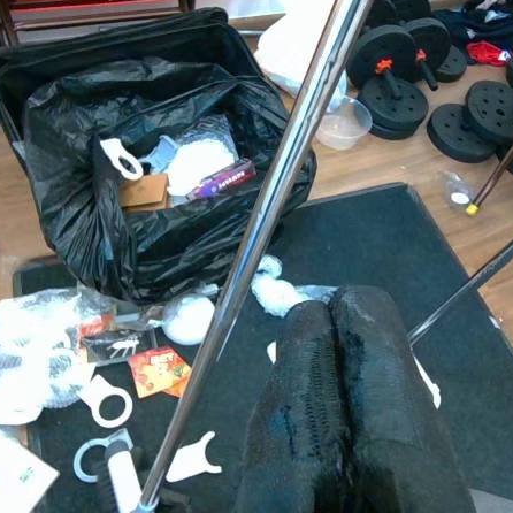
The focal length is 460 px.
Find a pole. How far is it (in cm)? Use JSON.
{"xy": [267, 204], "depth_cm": 21.1}
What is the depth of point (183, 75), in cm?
83.3
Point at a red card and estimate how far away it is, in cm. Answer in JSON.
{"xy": [152, 365], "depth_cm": 75.6}
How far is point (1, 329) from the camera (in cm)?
71.6
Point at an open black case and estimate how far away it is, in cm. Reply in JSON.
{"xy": [106, 35], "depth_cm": 75.6}
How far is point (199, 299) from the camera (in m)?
0.812
